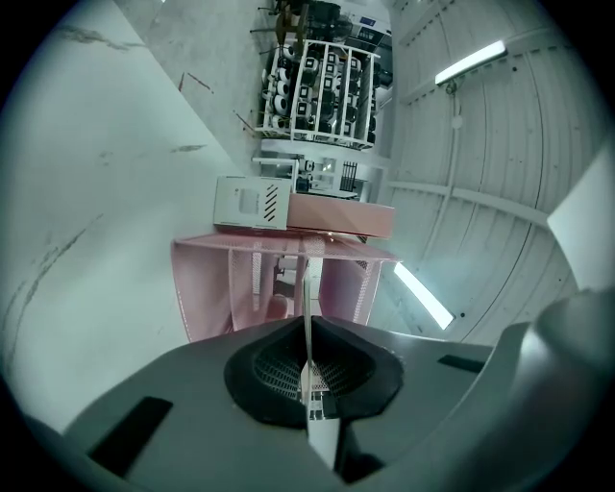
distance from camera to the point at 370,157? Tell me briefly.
The camera is 2.66 metres from the point at 370,157.
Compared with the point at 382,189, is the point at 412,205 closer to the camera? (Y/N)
Y.
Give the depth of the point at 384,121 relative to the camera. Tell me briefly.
Looks like 2.49 metres.
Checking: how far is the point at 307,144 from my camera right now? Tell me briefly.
The camera is 2.53 metres from the point at 307,144.
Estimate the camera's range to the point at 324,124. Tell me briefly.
Approximately 2.12 metres.
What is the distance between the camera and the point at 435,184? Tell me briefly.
1.76 metres, roughly.
